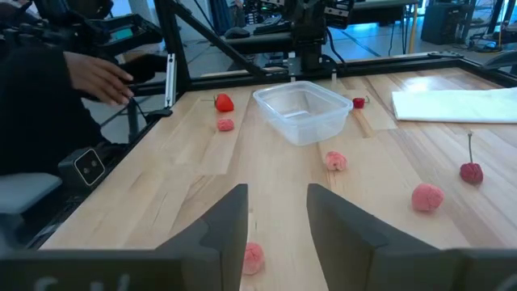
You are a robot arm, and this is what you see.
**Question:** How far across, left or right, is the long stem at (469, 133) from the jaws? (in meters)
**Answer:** Right by 0.309 m

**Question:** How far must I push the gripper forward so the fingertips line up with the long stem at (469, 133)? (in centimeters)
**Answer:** 27.5 cm

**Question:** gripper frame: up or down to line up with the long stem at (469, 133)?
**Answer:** Down

